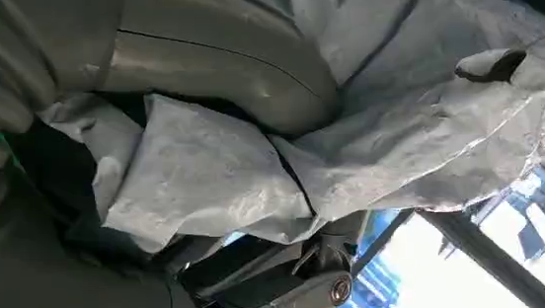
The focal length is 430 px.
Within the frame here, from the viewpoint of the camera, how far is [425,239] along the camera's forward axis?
2751 millimetres

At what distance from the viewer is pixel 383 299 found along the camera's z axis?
9.541 ft

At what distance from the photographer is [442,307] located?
2.702 metres

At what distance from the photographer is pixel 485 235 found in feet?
8.405

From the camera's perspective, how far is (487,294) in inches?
100.89

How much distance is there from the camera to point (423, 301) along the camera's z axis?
2.767 m

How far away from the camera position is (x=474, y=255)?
2.587m

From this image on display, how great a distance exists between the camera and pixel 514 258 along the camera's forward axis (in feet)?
8.151
